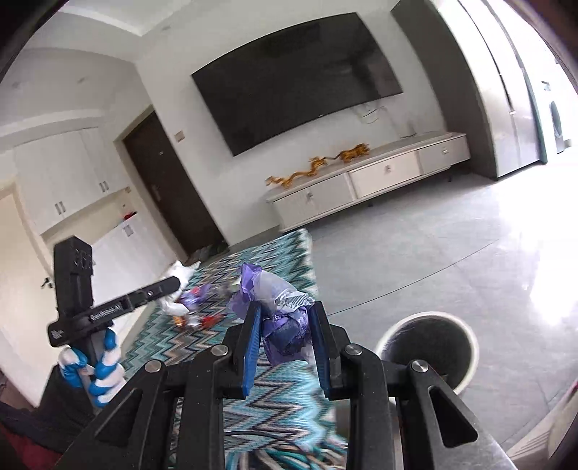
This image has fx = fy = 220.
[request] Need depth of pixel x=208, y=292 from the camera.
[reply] 0.6 metres.
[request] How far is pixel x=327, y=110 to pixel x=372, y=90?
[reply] 0.4 metres.
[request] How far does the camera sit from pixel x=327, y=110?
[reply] 1.5 metres.
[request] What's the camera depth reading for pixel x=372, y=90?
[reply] 1.4 metres.
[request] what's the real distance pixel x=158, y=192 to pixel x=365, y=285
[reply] 2.8 metres.
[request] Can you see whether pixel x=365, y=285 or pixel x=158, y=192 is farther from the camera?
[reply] Pixel x=158, y=192.
